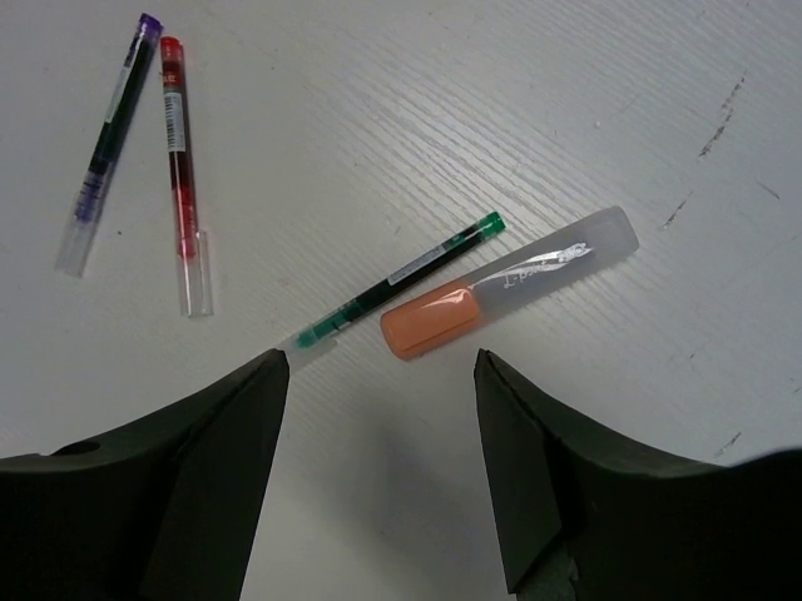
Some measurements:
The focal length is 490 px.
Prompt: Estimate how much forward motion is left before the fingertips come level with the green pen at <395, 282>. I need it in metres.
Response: around 0.072 m

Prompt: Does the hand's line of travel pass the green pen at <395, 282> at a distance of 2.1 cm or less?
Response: no

